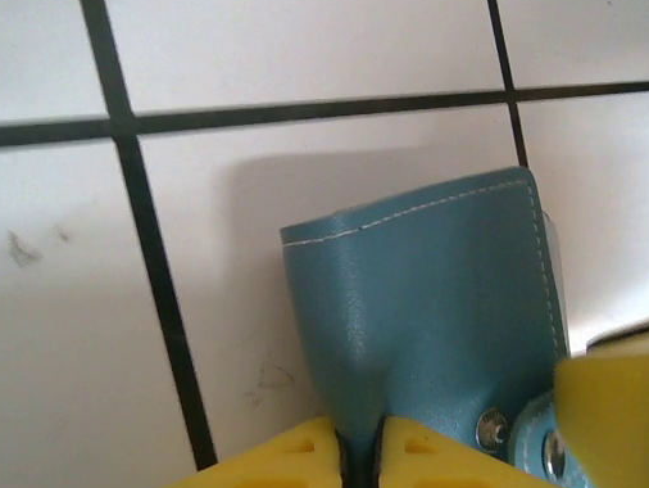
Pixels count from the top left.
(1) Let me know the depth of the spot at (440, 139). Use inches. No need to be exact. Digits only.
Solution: 5
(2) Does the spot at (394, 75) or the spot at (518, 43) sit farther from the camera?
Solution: spot at (518, 43)
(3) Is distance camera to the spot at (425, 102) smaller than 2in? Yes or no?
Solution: No.
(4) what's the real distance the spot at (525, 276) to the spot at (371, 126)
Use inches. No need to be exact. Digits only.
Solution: 2
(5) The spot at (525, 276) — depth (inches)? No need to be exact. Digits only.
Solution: 4
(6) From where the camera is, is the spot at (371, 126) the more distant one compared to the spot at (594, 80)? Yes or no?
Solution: No.
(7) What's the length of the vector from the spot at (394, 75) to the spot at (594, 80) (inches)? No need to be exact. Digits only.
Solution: 3
